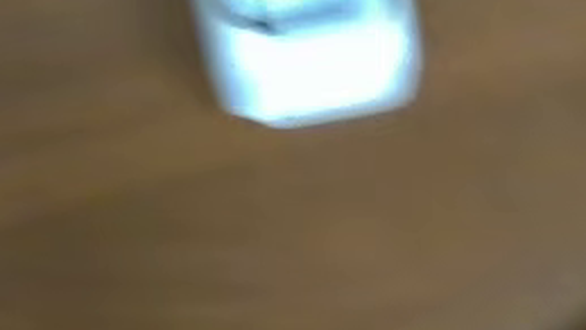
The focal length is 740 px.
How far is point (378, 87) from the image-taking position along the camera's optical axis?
417mm

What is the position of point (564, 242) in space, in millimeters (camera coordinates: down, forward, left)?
(45, 409, -157)

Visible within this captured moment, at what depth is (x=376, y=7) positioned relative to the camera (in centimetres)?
37.8

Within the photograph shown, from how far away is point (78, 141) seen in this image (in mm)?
434

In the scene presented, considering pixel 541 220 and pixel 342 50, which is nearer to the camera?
pixel 342 50

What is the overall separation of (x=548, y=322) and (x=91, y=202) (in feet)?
0.87

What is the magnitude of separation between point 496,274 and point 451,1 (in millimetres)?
170

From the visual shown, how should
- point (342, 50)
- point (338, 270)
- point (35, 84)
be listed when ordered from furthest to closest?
point (35, 84)
point (338, 270)
point (342, 50)

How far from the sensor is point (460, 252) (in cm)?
41.0

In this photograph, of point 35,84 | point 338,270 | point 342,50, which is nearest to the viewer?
point 342,50

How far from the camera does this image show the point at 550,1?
1.480ft

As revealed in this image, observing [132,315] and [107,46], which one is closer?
[132,315]

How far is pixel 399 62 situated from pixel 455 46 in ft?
0.22

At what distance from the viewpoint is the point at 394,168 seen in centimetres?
42.4

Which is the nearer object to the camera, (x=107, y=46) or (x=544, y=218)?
(x=544, y=218)

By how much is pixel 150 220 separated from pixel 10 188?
0.08 m

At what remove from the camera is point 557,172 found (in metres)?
0.42

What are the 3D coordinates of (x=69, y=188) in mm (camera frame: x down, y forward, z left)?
(14, 426, 123)

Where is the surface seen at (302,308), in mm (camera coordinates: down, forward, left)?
(80, 404, -6)

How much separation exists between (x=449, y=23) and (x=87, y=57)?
0.21 metres

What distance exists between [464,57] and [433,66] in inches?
0.81

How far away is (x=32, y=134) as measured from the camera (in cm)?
43.5

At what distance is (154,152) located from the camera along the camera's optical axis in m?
0.43
